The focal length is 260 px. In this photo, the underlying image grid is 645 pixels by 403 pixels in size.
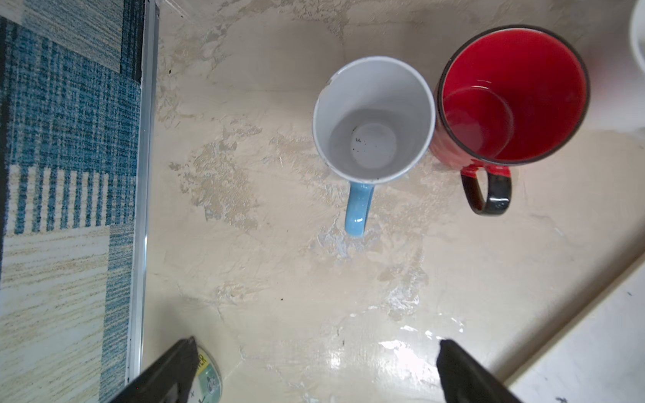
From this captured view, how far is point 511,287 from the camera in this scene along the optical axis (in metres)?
0.25

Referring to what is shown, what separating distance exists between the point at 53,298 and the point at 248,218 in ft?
0.81

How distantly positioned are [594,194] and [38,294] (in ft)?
1.89

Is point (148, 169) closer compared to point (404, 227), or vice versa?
point (404, 227)

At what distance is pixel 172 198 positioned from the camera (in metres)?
0.33

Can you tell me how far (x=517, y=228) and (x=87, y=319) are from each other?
51.9cm

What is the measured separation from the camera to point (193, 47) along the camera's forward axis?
320 millimetres

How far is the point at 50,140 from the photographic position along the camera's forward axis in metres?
0.29

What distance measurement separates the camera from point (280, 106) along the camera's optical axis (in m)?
0.30

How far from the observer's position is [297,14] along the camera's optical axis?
11.39 inches

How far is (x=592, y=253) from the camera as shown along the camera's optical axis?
9.26 inches

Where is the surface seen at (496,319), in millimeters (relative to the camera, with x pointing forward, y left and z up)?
(253, -161, -102)

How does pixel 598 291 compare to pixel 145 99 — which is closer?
pixel 598 291

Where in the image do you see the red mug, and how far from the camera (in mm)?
(512, 95), 229 mm

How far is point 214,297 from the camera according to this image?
0.32 m

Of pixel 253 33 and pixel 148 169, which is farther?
pixel 148 169

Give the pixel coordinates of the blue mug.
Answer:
(374, 119)

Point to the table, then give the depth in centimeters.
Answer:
(282,278), 29.9 centimeters

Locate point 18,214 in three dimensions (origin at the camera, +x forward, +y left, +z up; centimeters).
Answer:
(26.8, 32.5, -1.3)

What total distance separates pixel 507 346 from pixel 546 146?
0.18 metres
